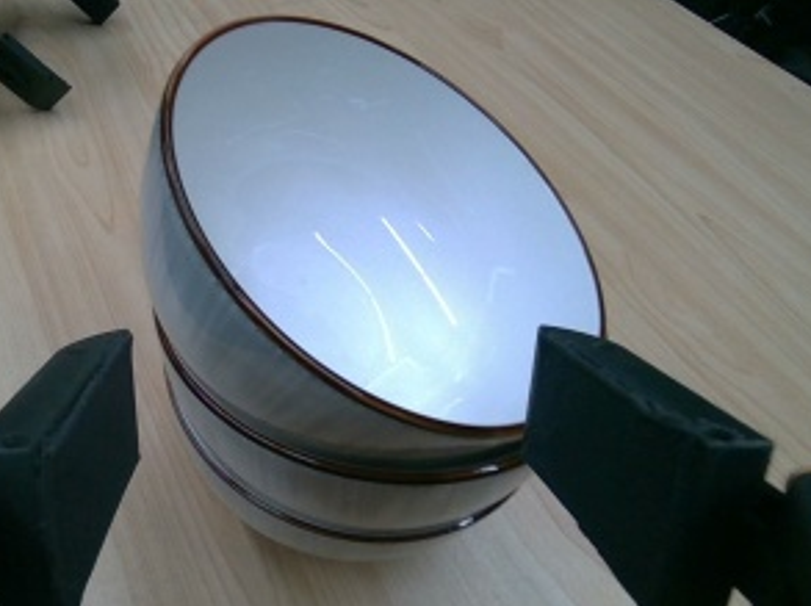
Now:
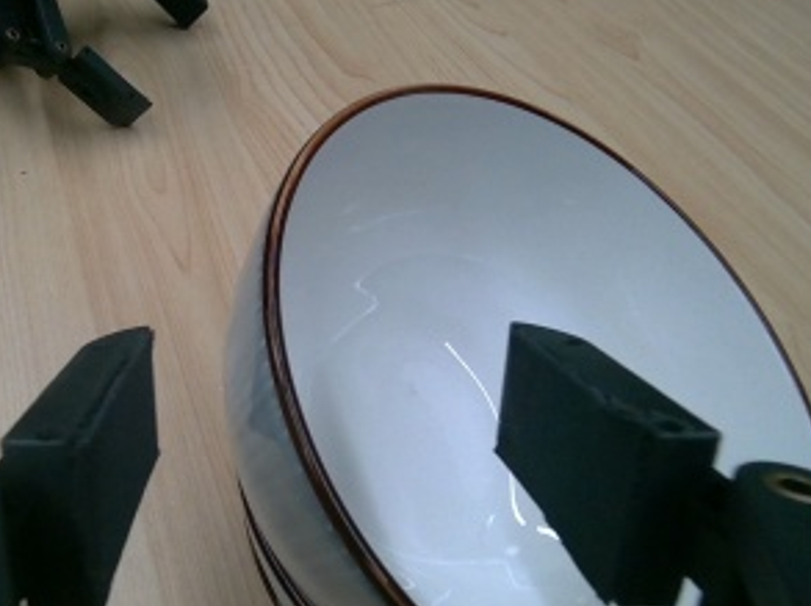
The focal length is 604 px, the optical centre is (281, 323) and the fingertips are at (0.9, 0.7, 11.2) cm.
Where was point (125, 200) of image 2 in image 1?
[50, 173]
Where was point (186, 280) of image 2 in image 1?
[111, 238]
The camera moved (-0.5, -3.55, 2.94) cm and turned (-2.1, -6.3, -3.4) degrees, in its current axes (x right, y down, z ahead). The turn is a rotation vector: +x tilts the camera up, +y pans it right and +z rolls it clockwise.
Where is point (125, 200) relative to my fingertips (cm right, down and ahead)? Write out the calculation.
In image 1: (50, 173)
Lens distortion: small
Without the rotation = (50, 173) rotated by (2.1, 6.3, 3.4) degrees = (131, 144)
Disparity in y = 144 - 200 = -56 px
Pixels from centre = 144 - 323 = -179 px
Depth = (focal length × move down - pixels from centre × move ahead) / disparity = (604 × (-3.55) - (-179) × 2.94) / (-56) = (-2144.2 - (-526.26)) / (-56) = -1617.94 / (-56) = 28.9 cm
Right of the camera = (x - centre x) × depth / focal length = (125 - 281) × 28.9 / 604 = -7.5 cm
Down from the camera = (y - centre y) × depth / focal length = (200 - 323) × 28.9 / 604 = -5.9 cm
From the fingertips = (right, down, depth) - fingertips = (-7.5, -5.9, 28.9) - (0.9, 0.7, 11.2) = (-8.4, -6.6, 17.7) cm
Between the fingers? no
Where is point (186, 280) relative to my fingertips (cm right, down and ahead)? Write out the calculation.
In image 1: (111, 238)
Lens distortion: small
Without the rotation = (111, 238) rotated by (2.1, 6.3, 3.4) degrees = (186, 210)
Disparity in y = 210 - 280 = -70 px
Pixels from centre = 210 - 323 = -113 px
Depth = (focal length × move down - pixels from centre × move ahead) / disparity = (604 × (-3.55) - (-113) × 2.94) / (-70) = (-2144.2 - (-332.22)) / (-70) = -1811.98 / (-70) = 25.9 cm
Right of the camera = (x - centre x) × depth / focal length = (186 - 281) × 25.9 / 604 = -4.1 cm
Down from the camera = (y - centre y) × depth / focal length = (280 - 323) × 25.9 / 604 = -1.8 cm
From the fingertips = (right, down, depth) - fingertips = (-4.1, -1.8, 25.9) - (0.9, 0.7, 11.2) = (-5.0, -2.5, 14.7) cm
Between the fingers? no
